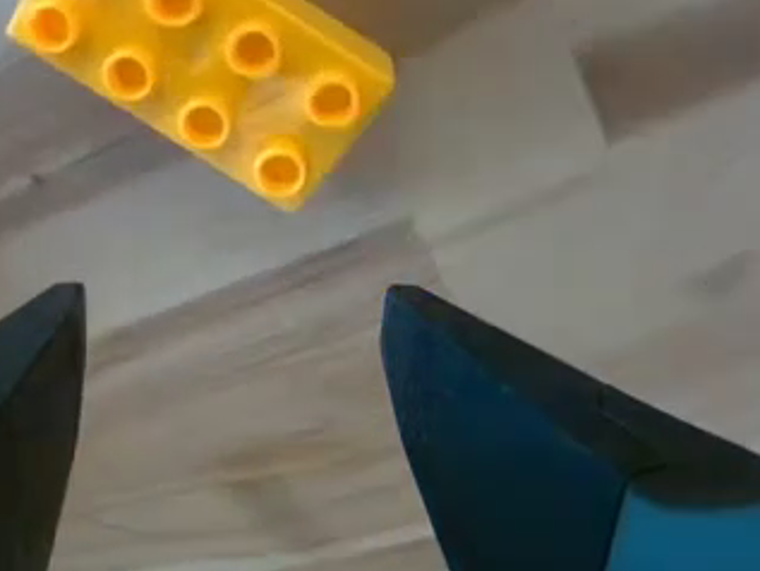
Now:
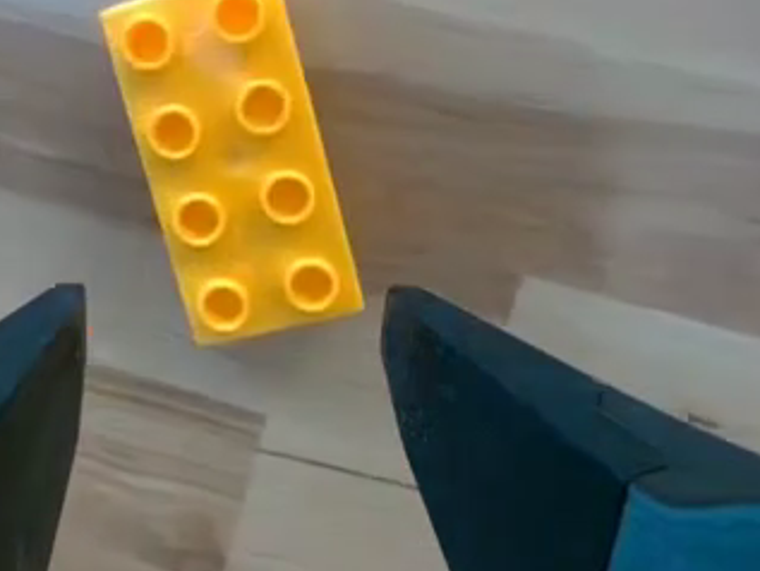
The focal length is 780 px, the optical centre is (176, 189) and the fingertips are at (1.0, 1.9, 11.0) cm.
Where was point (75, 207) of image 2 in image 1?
[128, 179]
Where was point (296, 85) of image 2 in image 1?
out of view
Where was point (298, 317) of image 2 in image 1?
[348, 133]
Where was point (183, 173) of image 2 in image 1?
[164, 99]
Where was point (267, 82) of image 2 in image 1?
out of view
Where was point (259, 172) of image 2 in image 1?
[218, 49]
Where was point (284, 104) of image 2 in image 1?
out of view
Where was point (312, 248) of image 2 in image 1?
[310, 71]
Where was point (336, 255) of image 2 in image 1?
[333, 60]
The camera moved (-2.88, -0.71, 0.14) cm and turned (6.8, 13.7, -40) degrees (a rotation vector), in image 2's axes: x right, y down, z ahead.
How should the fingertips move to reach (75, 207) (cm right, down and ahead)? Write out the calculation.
Same point in image 1: (128, 179)
Lens distortion: small
Without the rotation = (128, 179) rotated by (-6.8, -13.7, 40) degrees = (-64, 172)
Disparity in x = -64 - 75 = -139 px
Pixels from centre = -64 - 176 = -240 px
Depth = (focal length · move right - pixels from centre · move ahead) / disparity = (780 · (-2.88) - (-240) · 0.14) / (-139) = (-2246.4 - (-33.6)) / (-139) = -2212.8 / (-139) = 15.9 cm
Right of the camera = (x - centre x) · depth / focal length = (75 - 176) · 15.9 / 780 = -2.1 cm
Down from the camera = (y - centre y) · depth / focal length = (207 - 189) · 15.9 / 780 = 0.4 cm
Offset = (right, down, depth) - fingertips = (-2.1, 0.4, 15.9) - (1.0, 1.9, 11.0) = (-3.1, -1.5, 4.9) cm
Is that point where the fingertips would close? no
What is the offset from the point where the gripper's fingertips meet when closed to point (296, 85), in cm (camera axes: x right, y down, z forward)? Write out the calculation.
Same point in image 1: out of view, so can't triangulate
Depth ≈ 13.3 cm
Right of the camera = (x - centre x) · depth / focal length = (296 - 176) · 13.3 / 780 = 2.0 cm
Down from the camera = (y - centre y) · depth / focal length = (85 - 189) · 13.3 / 780 = -1.8 cm
Offset = (right, down, depth) - fingertips = (2.0, -1.8, 13.3) - (1.0, 1.9, 11.0) = (1.0, -3.7, 2.3) cm
Is that point where the fingertips would close? no
